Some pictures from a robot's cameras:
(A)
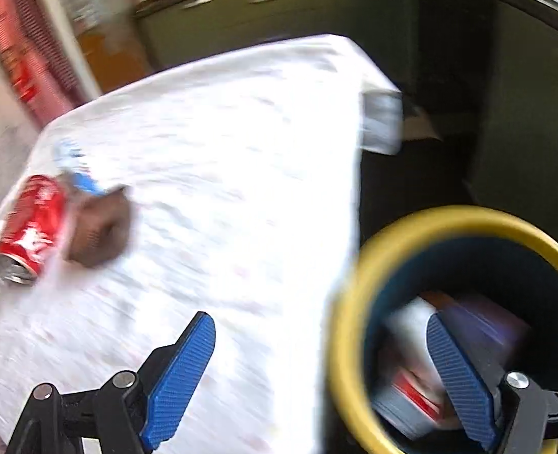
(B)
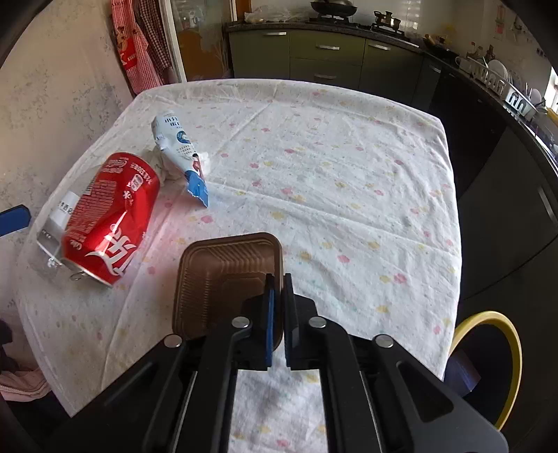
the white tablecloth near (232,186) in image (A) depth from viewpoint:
10 inches
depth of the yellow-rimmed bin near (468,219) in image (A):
9 inches
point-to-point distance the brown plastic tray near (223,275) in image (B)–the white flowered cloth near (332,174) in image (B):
5 inches
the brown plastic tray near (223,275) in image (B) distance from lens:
5 inches
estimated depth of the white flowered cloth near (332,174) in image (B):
8 inches
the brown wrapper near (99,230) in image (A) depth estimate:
9 inches
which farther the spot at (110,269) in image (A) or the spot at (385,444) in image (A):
the spot at (110,269) in image (A)
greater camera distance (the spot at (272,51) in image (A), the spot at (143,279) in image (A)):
the spot at (272,51) in image (A)
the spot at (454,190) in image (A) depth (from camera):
39 inches
